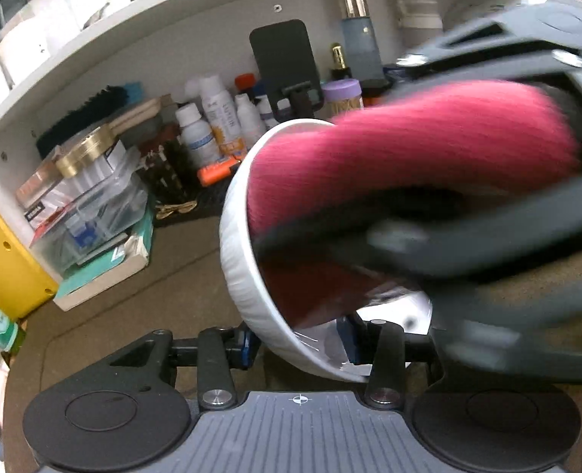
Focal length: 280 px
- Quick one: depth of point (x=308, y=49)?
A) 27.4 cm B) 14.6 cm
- A
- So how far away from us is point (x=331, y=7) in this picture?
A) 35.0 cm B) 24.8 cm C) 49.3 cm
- A
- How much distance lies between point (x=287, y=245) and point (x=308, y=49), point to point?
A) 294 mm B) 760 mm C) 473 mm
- A
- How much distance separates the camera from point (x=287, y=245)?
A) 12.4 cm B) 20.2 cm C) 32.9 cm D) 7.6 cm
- D
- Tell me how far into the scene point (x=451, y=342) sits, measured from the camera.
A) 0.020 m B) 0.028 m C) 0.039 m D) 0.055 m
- C
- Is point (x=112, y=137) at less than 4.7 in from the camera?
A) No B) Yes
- A
